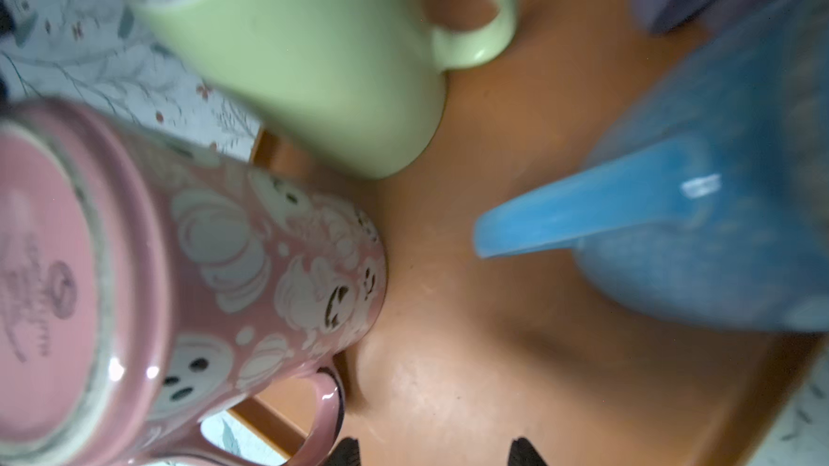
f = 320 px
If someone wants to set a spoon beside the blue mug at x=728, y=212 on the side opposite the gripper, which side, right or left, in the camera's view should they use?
Right

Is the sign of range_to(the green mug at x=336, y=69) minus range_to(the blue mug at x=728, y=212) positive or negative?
Positive

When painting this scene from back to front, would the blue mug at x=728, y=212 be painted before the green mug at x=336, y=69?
No

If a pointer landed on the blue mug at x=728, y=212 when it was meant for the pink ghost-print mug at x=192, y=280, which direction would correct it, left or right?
Left

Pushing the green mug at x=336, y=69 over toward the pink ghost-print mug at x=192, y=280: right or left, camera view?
Left

